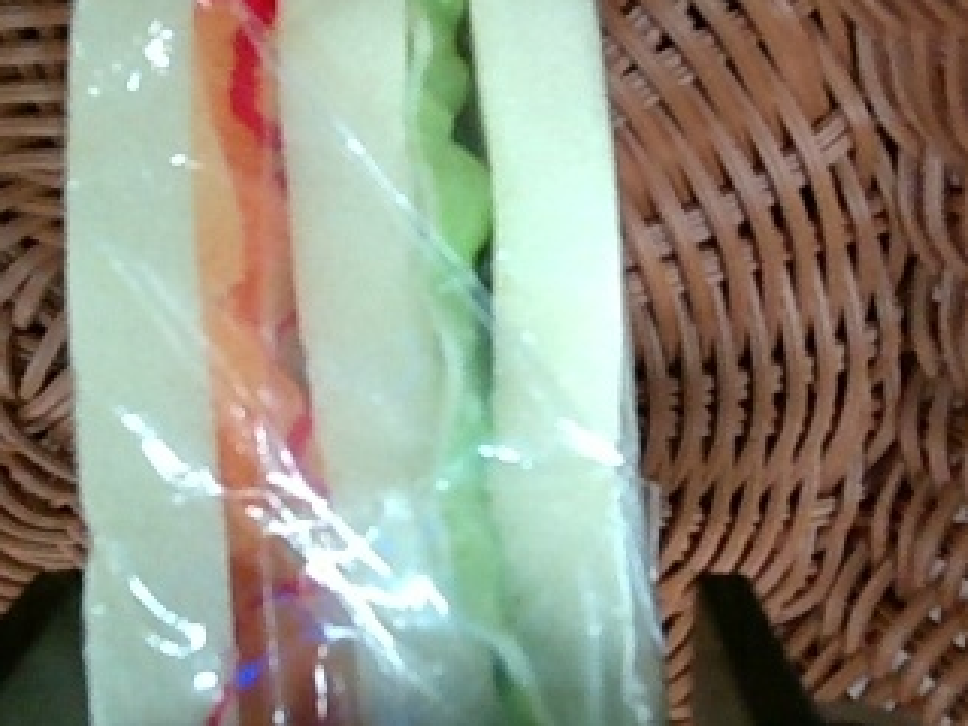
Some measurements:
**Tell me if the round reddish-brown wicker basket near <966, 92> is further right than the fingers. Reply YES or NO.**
YES.

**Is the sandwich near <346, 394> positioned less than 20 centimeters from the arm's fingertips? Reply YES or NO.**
YES.

